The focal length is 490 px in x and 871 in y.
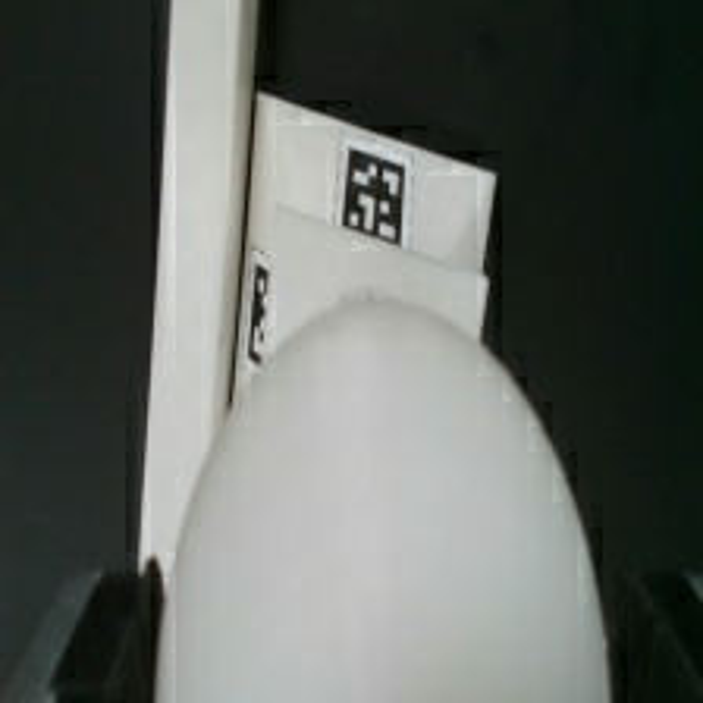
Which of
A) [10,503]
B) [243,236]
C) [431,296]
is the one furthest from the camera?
[10,503]

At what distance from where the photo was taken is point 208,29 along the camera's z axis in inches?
5.83

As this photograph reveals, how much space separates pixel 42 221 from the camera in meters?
0.184

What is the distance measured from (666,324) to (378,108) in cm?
12.4

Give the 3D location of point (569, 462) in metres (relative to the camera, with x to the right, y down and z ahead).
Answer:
(0.087, 0.027, 0.203)

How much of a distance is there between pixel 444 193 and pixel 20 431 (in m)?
0.171

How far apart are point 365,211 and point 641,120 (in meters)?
0.108

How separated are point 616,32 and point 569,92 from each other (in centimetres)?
2.0

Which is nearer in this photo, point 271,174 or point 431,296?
point 431,296

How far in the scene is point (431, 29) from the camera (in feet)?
0.590

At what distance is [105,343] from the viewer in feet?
0.626

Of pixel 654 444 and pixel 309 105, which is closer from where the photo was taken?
pixel 309 105

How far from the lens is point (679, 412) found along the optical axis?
0.202m

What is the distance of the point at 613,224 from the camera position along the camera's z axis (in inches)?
7.54

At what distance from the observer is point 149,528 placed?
17.1cm

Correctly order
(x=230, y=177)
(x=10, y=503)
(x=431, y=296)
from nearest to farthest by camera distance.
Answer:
1. (x=431, y=296)
2. (x=230, y=177)
3. (x=10, y=503)

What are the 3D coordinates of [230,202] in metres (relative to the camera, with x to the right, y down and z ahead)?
(-0.040, -0.026, 0.158)

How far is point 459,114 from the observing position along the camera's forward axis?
184mm

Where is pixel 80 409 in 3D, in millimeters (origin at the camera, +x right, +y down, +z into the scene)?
(-108, 14, 194)

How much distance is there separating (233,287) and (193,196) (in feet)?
0.081

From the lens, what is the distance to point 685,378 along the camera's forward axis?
200mm

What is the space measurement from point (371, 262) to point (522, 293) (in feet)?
0.298

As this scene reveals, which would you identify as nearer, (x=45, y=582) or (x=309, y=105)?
(x=309, y=105)
